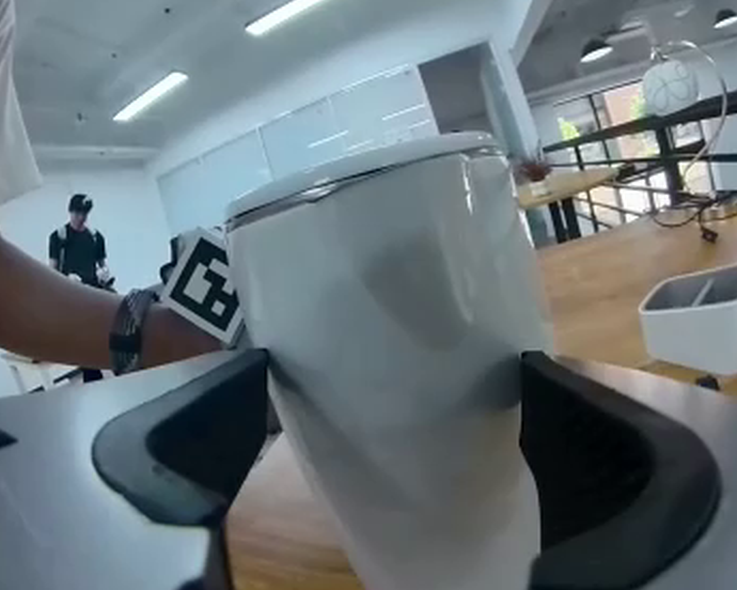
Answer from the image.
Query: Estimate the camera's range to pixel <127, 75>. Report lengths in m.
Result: 3.25
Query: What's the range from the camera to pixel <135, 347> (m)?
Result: 0.24
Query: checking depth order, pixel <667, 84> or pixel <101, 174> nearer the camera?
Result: pixel <667, 84>
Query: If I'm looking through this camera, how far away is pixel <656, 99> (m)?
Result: 0.46
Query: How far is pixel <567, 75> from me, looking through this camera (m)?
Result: 4.28
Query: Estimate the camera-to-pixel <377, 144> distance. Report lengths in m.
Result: 3.44
